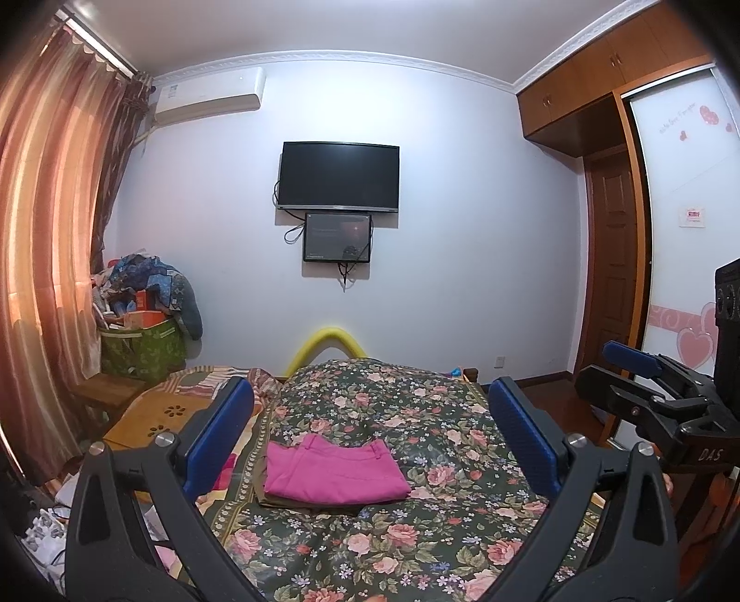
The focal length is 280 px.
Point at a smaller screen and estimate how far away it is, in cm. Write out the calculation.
Pixel: (336, 237)
Endpoints: (303, 236), (370, 238)
Span in the image = sqrt((370 - 303)^2 + (238 - 236)^2) = 67 px
Physical span ≈ 39.0 cm
Distance = focal length * physical span / span in the image = 280 * 39.0 / 67 = 163.0 cm
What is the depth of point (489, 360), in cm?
199.0
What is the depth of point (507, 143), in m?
1.78
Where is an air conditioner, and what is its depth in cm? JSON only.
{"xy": [211, 95], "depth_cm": 131.2}
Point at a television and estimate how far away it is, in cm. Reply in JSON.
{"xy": [339, 177], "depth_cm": 158.0}
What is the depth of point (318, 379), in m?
0.94
